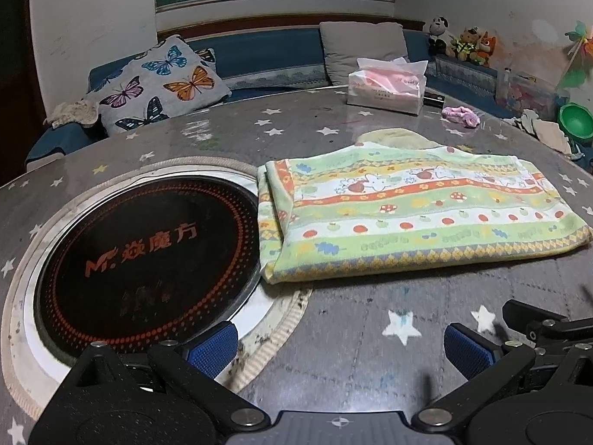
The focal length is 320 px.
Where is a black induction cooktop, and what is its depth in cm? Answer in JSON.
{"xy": [145, 254], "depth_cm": 23.6}
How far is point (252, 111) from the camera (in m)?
0.474
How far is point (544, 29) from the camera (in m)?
1.364
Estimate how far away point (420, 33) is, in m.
2.019
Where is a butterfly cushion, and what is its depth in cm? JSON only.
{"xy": [166, 82], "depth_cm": 118.3}
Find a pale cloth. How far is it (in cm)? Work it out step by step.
Pixel: (397, 138)
Endpoints: (360, 135), (431, 140)
Span in pixels = √((431 − 360)² + (140 − 135)²) = 71 px
True span ≈ 8.6 cm
Depth = focal length × true span / span in pixels = 320 × 8.6 / 71 = 38.8 cm
